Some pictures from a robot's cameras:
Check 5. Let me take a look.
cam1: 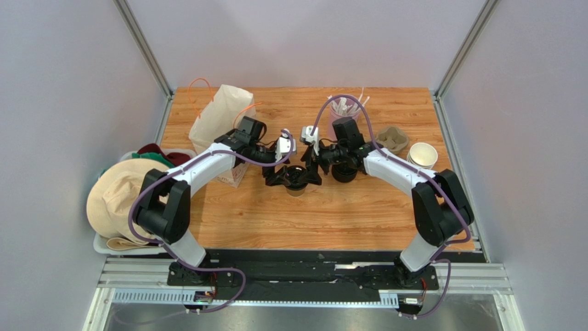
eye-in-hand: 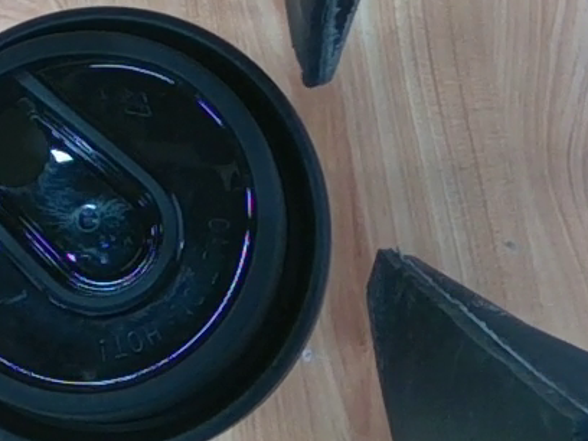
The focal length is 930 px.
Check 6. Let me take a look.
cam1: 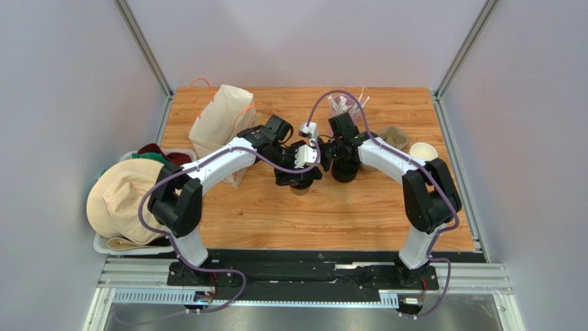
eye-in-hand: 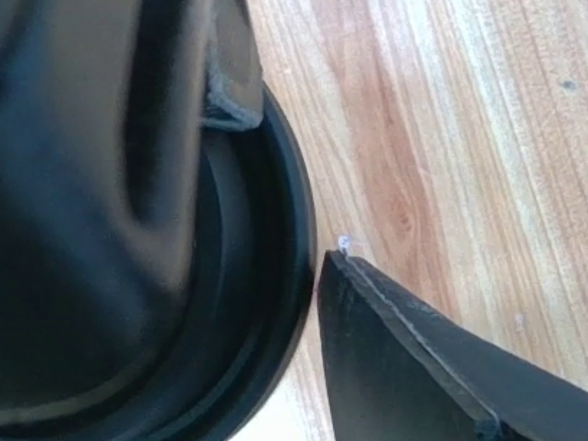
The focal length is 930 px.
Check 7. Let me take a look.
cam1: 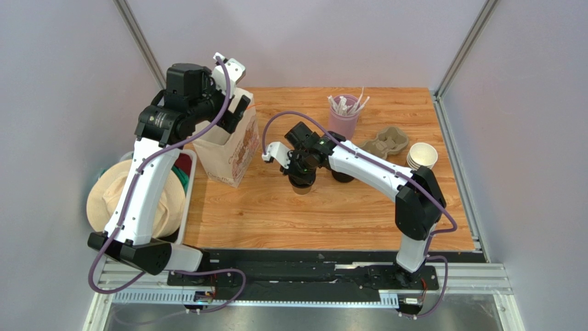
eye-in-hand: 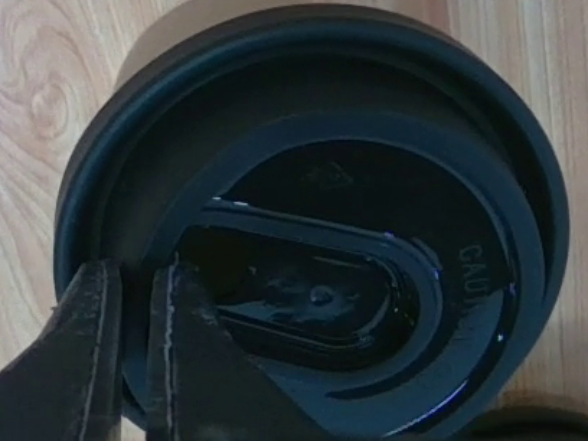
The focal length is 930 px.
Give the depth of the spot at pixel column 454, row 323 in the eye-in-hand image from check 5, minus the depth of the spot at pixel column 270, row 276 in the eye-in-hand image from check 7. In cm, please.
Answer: -3.5 centimetres
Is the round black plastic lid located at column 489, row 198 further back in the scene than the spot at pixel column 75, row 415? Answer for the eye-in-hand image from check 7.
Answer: yes
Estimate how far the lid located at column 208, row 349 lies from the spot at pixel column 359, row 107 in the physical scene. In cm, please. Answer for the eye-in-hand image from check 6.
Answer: 11.3 centimetres
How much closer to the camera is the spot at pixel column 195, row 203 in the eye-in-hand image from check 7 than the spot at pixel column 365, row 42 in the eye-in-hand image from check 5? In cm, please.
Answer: 14.8 centimetres
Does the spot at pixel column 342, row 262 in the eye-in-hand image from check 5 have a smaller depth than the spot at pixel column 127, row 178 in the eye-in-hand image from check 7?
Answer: no
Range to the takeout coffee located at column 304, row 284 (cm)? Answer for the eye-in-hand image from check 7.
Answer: 15.3 centimetres
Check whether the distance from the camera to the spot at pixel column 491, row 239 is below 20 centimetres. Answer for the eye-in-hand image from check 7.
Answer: yes
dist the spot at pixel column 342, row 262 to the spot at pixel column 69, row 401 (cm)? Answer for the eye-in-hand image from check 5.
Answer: 12.6 centimetres
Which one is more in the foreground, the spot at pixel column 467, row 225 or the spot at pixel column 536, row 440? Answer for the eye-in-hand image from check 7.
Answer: the spot at pixel column 467, row 225
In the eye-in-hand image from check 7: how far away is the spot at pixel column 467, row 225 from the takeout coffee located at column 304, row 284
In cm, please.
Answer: 2.7 centimetres
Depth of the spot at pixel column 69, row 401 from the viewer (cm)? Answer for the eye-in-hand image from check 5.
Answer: 15.9 centimetres
